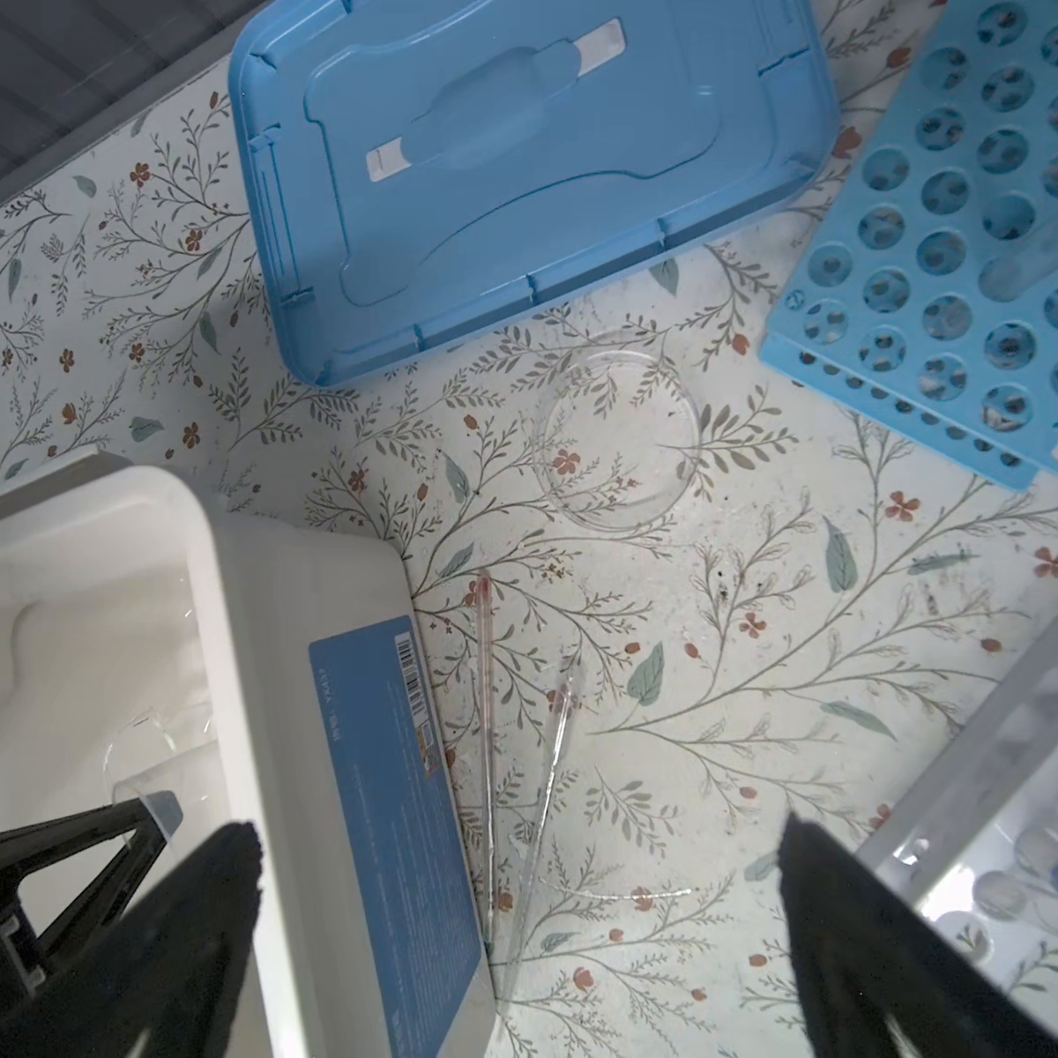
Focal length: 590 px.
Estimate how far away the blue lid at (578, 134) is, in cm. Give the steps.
Physical size: about 34.8 cm
Endpoints: (249, 204), (830, 82)
Size in pixels = sqrt((830 - 249)^2 + (204 - 82)^2) = 594 px
Depth = focal length * physical size / size in pixels = 590 * 34.8 / 594 = 34.6 cm
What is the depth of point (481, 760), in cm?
35.1
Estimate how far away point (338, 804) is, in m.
0.236
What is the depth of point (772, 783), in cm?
29.9
